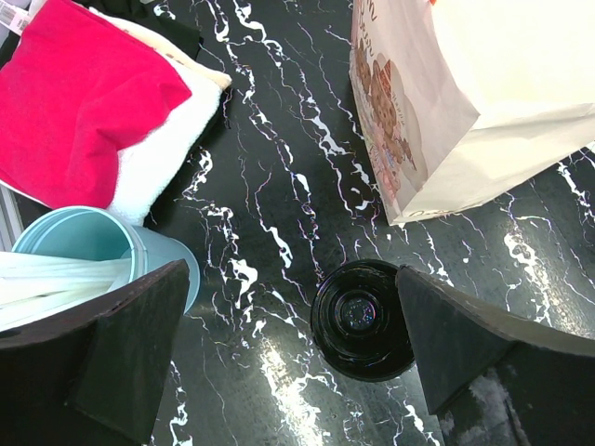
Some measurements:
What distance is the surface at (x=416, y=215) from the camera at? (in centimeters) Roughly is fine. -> Estimated at 38 centimeters.
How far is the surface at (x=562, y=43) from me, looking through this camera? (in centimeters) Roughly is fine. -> About 17 centimeters from the camera.
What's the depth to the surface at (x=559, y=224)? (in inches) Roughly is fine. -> It's 16 inches away.
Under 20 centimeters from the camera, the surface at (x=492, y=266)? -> no
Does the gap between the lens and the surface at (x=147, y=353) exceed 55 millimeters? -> yes
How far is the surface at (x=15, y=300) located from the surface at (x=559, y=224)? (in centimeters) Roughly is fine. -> My estimate is 54 centimeters.
